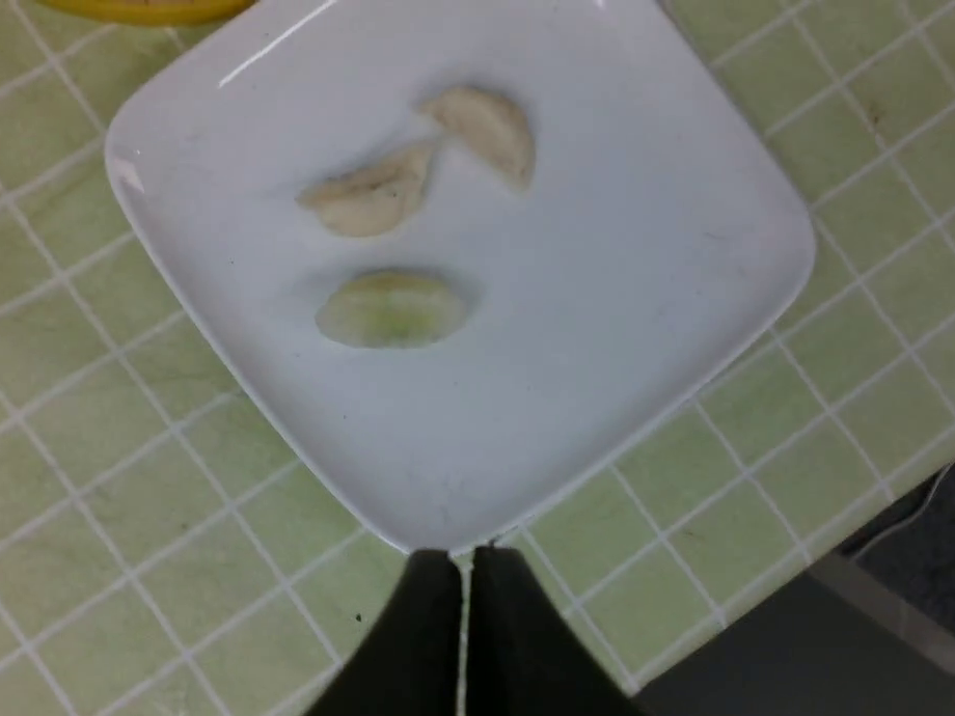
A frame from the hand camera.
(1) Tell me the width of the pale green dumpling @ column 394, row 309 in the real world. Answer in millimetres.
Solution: 31
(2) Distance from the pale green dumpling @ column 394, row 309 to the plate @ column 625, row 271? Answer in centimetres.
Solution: 11
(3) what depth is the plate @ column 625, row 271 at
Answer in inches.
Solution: 16
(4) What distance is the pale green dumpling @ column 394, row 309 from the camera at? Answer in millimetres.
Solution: 380
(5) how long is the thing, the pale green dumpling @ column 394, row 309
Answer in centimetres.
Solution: 6
